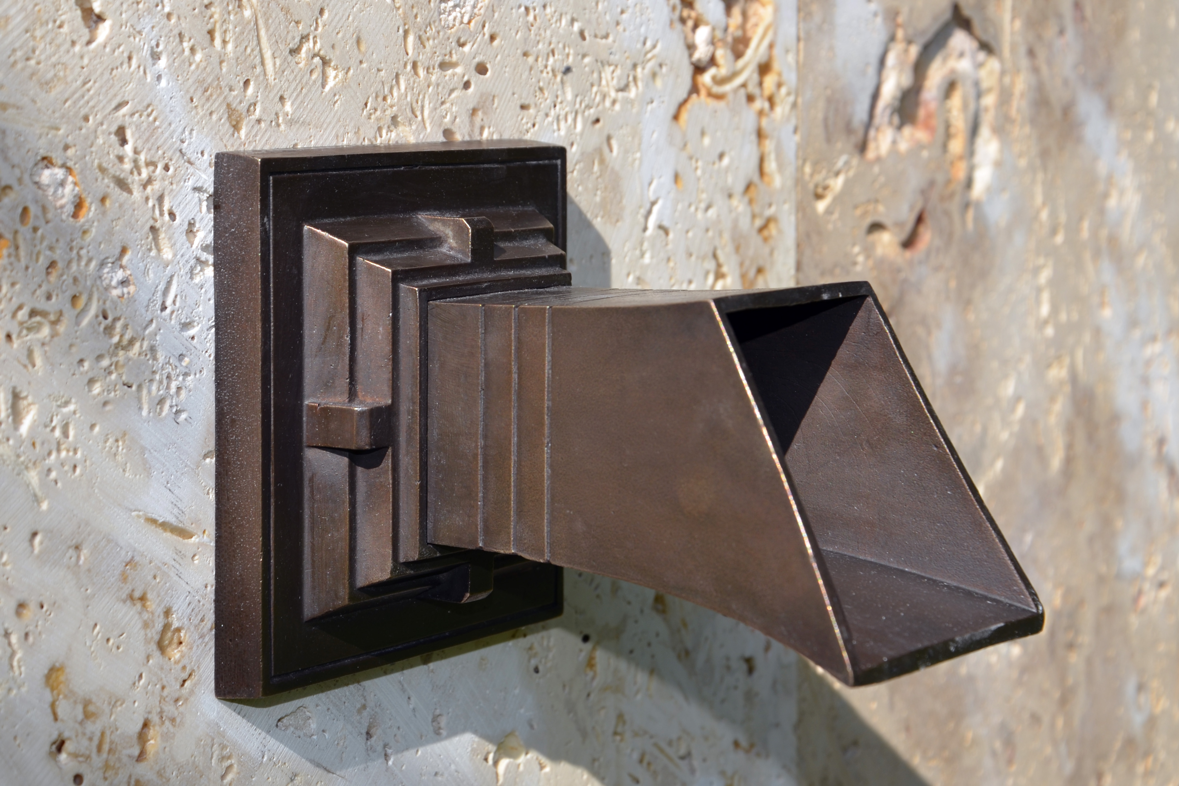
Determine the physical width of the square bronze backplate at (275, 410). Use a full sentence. The true width of the square bronze backplate at (275, 410) is 14.1 cm.
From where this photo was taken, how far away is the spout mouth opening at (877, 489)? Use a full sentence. Measured from the camera, the spout mouth opening at (877, 489) is 45.4 cm away.
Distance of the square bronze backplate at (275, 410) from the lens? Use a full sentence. Relative to the camera, the square bronze backplate at (275, 410) sits at a depth of 45.6 cm.
